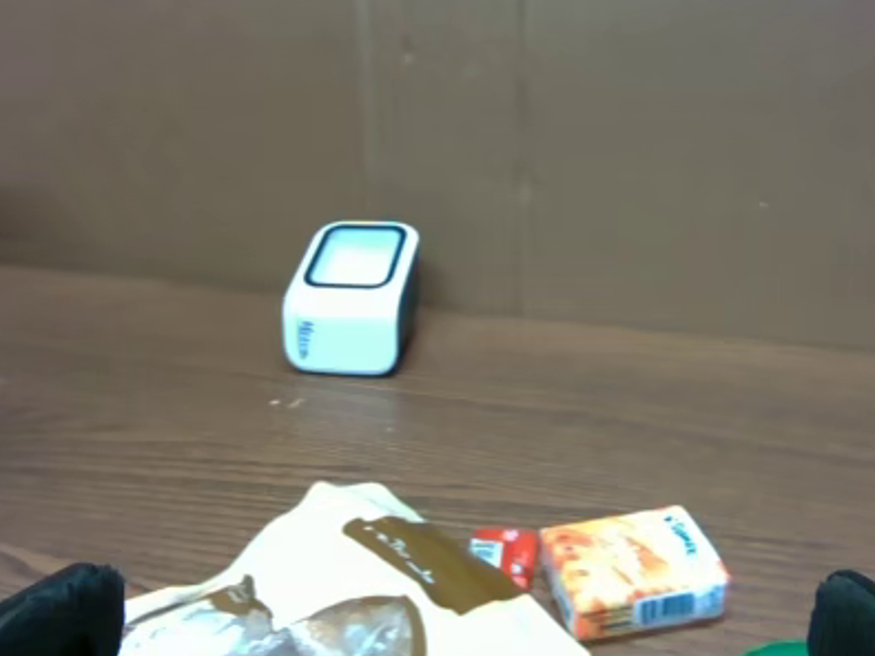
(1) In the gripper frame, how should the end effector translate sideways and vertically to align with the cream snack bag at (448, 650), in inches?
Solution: 0.4 to the left / 6.1 down
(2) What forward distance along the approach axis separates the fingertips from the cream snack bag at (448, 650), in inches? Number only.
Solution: 5.2
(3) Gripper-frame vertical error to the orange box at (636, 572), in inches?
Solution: 6.2 down
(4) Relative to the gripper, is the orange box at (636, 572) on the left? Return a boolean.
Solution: false
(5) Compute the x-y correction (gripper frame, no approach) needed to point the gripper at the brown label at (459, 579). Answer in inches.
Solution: 0.2 to the left / 6.3 down
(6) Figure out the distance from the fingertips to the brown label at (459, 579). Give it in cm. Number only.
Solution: 23.8
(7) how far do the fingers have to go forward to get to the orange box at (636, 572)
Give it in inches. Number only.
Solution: 7.0
